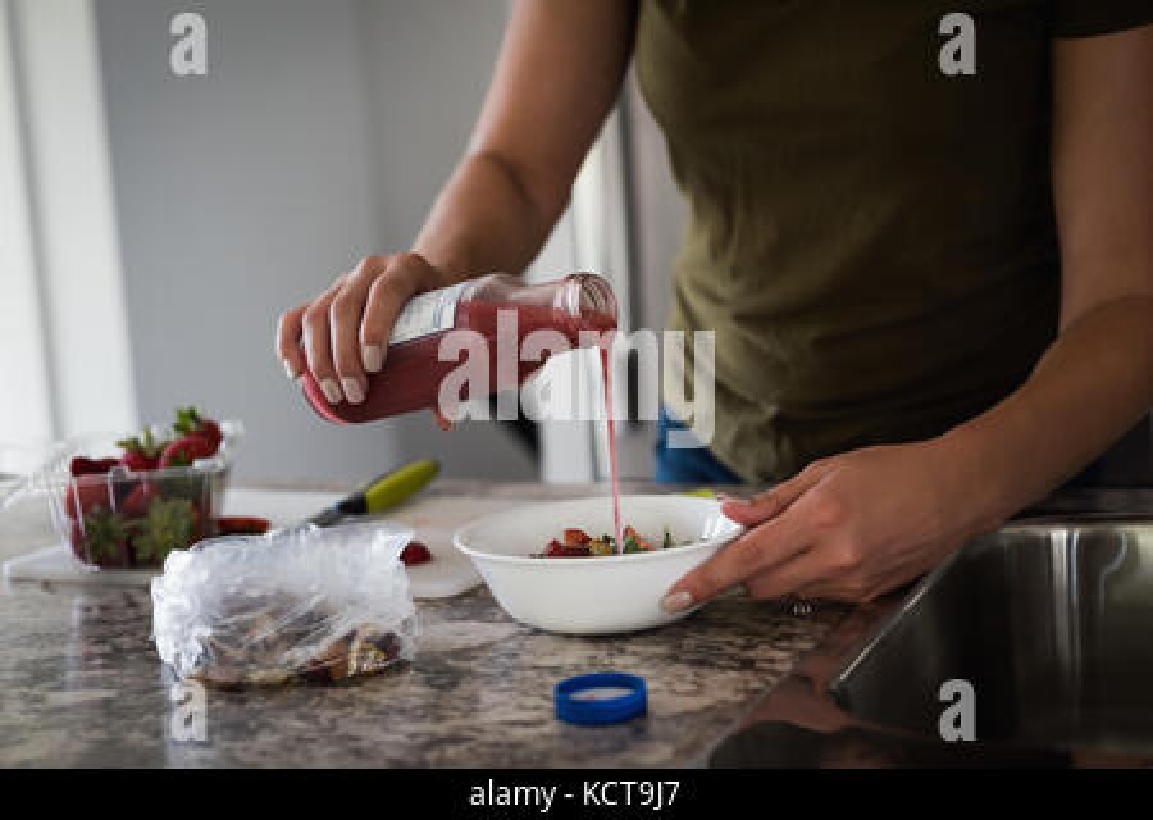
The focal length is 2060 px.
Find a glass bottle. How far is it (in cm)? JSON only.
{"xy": [485, 326], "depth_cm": 118.0}
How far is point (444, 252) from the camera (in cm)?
146.5
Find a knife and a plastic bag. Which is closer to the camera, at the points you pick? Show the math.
Knife: pixel (380, 493), depth ≈ 148.4 cm
Plastic bag: pixel (285, 606), depth ≈ 110.0 cm
Comparison: 110.0 < 148.4
Closer to the camera: plastic bag
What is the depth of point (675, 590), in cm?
112.1
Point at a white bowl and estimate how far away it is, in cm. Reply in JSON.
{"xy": [595, 575], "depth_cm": 111.1}
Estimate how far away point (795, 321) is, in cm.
155.2
